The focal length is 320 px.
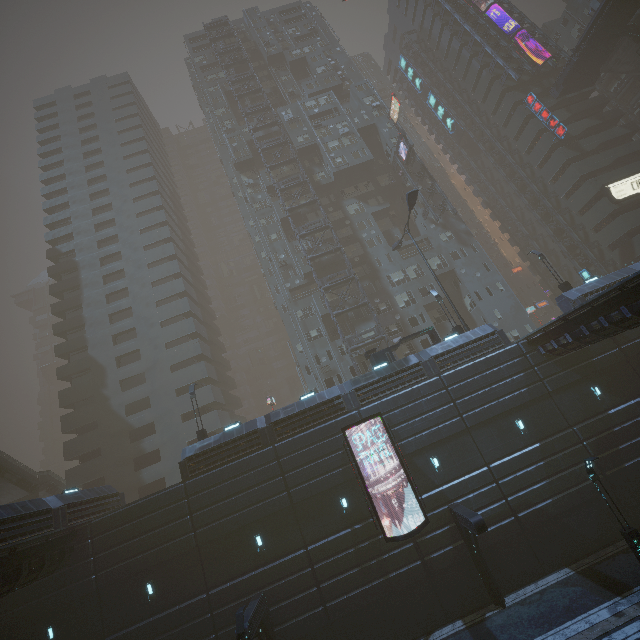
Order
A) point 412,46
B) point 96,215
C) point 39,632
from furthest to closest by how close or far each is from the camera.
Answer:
1. point 412,46
2. point 96,215
3. point 39,632

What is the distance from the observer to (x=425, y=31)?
57781mm

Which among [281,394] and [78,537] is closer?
[78,537]

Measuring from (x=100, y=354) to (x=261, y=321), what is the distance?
37.6 m

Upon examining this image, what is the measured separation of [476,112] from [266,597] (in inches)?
2683

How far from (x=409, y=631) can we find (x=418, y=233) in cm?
4199

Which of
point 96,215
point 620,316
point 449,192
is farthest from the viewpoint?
point 449,192

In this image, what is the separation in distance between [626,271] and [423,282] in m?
18.7

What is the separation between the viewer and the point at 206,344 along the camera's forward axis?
41.2 metres

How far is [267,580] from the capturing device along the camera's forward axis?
18.1m

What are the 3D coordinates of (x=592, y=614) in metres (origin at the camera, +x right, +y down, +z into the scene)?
(11.93, 12.89, 14.01)

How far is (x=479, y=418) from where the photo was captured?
20.5 meters

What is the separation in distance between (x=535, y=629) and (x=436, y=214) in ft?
134

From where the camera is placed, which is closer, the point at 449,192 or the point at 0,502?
the point at 0,502

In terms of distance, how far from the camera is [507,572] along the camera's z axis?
702 inches

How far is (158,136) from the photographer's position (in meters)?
64.8

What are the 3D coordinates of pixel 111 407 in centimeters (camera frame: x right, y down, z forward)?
(-2374, 996, 3644)

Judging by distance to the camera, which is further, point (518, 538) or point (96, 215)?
point (96, 215)

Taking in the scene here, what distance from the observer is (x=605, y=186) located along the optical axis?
3975 cm

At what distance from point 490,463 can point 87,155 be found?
6756cm

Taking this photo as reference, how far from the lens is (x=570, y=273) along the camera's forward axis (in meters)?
48.0

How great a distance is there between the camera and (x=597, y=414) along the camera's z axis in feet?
67.8

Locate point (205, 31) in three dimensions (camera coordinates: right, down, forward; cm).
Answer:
(-2055, -5178, 5744)
